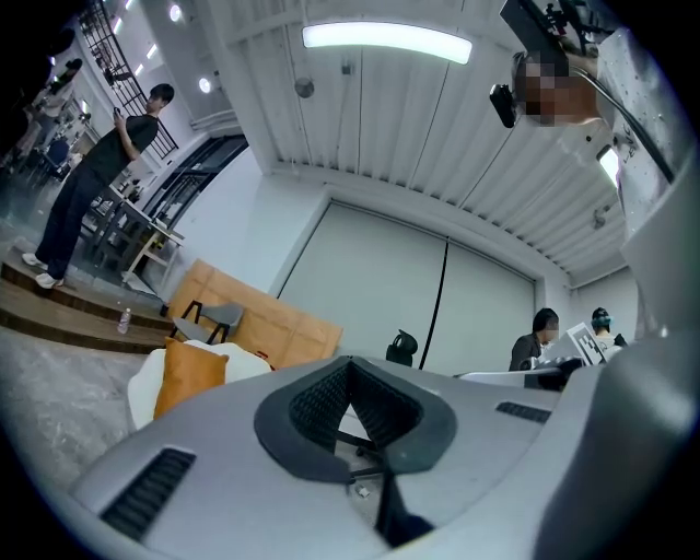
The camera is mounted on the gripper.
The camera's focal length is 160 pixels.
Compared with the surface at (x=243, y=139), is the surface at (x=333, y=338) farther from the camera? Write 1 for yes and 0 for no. 0
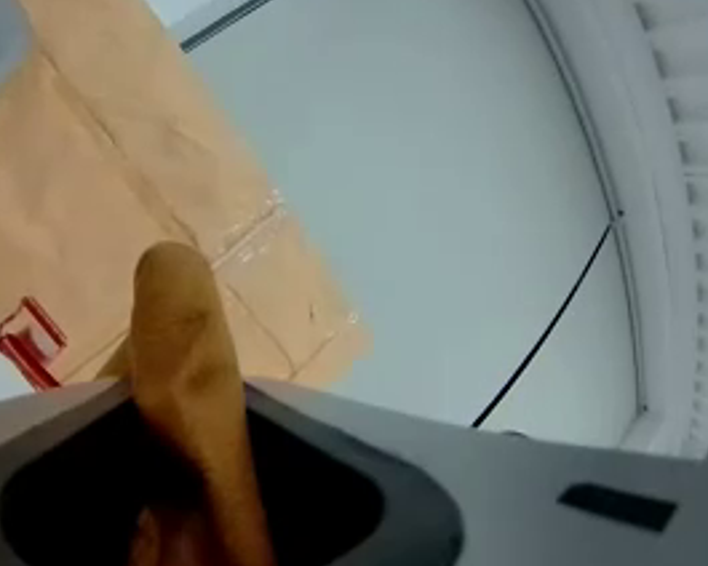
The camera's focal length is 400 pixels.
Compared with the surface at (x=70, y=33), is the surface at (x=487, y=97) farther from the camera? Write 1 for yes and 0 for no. 1
